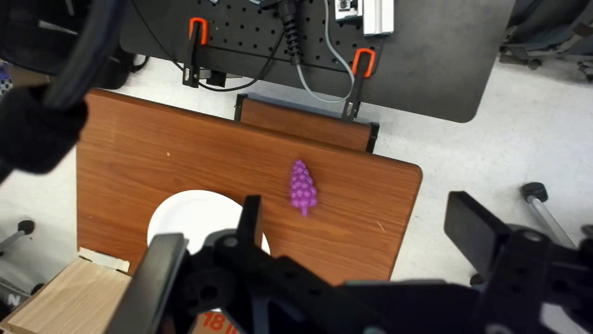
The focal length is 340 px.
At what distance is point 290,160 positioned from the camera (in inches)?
20.76

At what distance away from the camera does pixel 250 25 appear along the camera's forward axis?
0.51m

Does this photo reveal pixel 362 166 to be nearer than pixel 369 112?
Yes

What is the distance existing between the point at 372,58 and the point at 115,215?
1.751 ft

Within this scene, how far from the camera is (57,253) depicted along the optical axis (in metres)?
1.83

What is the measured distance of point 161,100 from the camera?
4.559 feet

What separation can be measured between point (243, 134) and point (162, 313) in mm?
464

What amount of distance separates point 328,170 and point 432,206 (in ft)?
2.85

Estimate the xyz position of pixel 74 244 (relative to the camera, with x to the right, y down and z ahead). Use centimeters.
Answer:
(-116.4, 40.0, 178.2)

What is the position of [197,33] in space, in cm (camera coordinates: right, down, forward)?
(-15.2, -20.6, 52.1)

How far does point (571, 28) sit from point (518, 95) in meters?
0.38

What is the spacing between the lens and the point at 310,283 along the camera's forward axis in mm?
87

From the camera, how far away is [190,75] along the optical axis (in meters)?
0.54

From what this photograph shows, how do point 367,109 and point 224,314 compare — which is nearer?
point 224,314

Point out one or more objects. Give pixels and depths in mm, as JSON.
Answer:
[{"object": "bowl", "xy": [194, 214], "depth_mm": 575}, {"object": "black bench", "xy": [417, 69], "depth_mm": 480}]

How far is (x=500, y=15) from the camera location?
43.9 centimetres

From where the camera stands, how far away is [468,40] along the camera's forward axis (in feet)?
1.49

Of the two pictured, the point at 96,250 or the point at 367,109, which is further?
the point at 367,109
